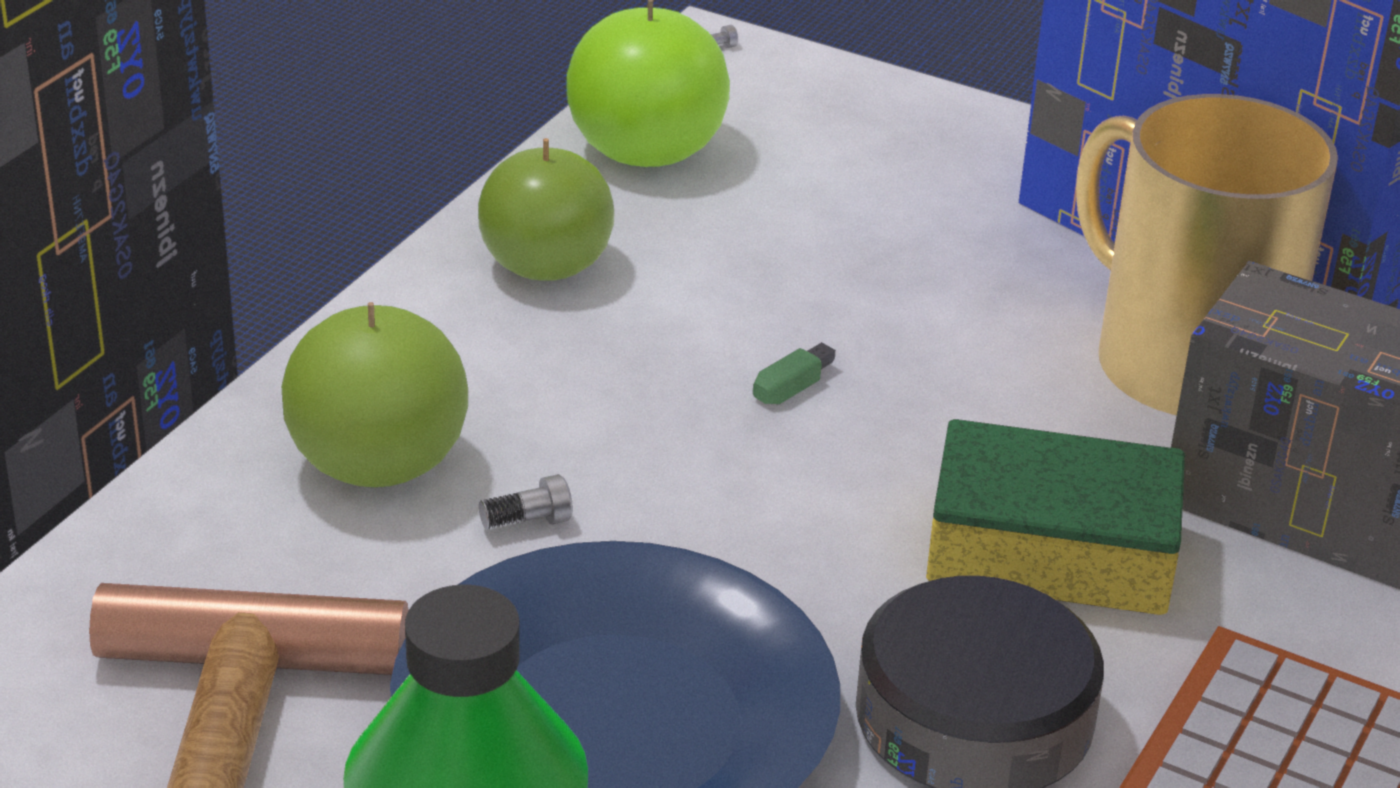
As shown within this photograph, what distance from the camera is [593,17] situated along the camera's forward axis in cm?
323.4

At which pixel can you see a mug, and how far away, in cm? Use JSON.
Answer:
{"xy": [1196, 225], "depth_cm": 101.2}

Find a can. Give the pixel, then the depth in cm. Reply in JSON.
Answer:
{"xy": [978, 684], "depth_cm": 87.7}

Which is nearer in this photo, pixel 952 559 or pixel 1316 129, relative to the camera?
pixel 952 559

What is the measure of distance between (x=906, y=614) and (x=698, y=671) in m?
0.079

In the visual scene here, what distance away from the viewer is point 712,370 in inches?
42.50

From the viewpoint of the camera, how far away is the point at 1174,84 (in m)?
1.099

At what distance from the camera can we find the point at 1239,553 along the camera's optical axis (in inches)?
39.12

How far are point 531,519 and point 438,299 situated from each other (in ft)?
0.540

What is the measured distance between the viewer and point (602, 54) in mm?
1171

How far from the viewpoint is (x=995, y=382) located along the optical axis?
1080 mm

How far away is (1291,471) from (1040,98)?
0.254 meters

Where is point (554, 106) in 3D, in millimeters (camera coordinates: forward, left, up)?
(3051, 174, 343)

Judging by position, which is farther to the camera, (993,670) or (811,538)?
(811,538)

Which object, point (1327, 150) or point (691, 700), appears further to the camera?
point (1327, 150)

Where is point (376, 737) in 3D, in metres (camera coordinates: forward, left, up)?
(0.691, 0.087, -0.093)

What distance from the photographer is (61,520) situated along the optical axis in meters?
1.568

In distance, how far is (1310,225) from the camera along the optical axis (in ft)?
3.349

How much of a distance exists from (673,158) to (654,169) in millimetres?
21
